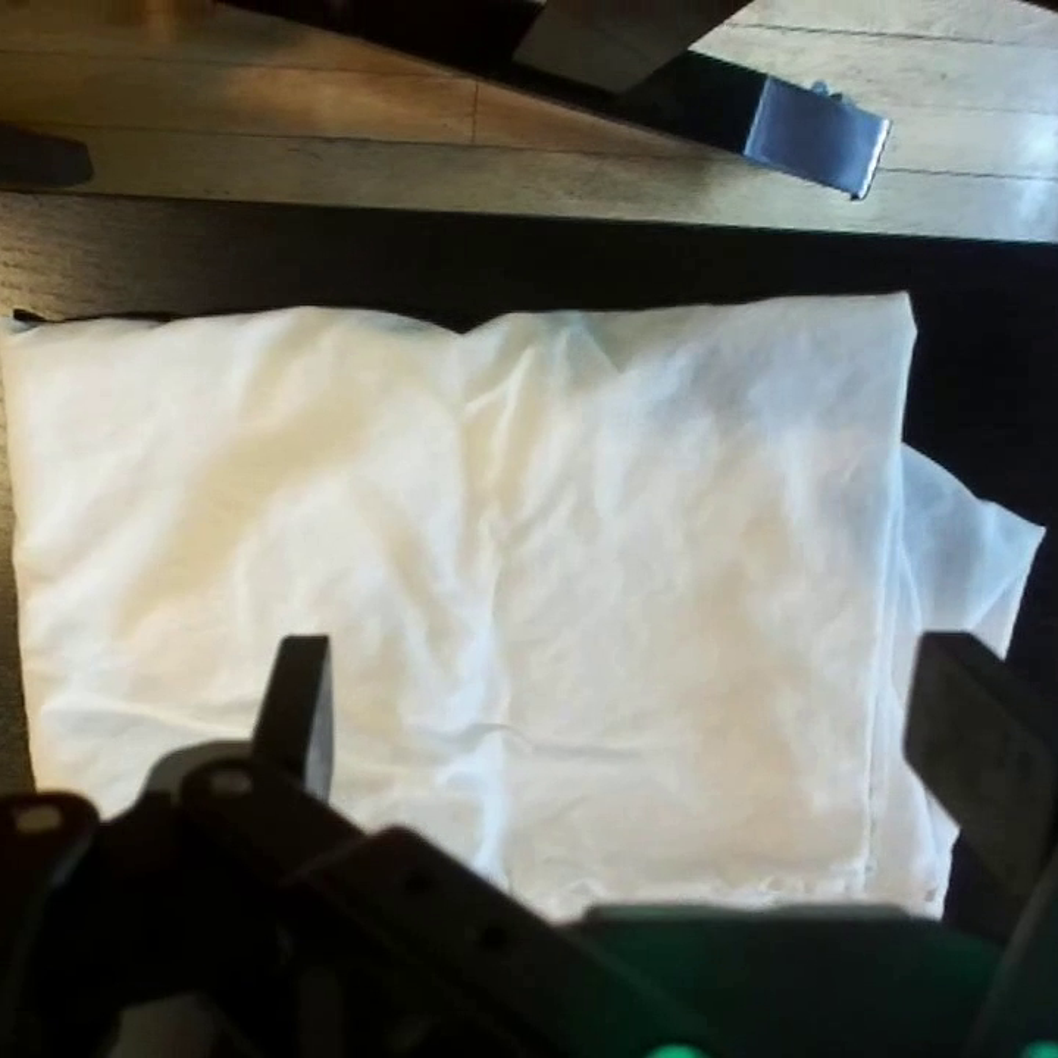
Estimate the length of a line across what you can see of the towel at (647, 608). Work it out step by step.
Real size ≈ 38.5 cm
Endpoints: (21, 623), (1017, 600)
Size in pixels = sqrt((1017 - 21)^2 + (623 - 600)^2) = 996 px
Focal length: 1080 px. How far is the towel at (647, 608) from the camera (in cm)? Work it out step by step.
Distance = focal length * real size / size in pixels = 1080 * 38.5 / 996 = 41.7 cm
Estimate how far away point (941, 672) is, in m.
0.150
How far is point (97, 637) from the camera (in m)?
0.400
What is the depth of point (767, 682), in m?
0.412
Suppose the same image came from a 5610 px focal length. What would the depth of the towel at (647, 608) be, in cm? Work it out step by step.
Distance = focal length * real size / size in pixels = 5610 * 38.5 / 996 = 216.9 cm
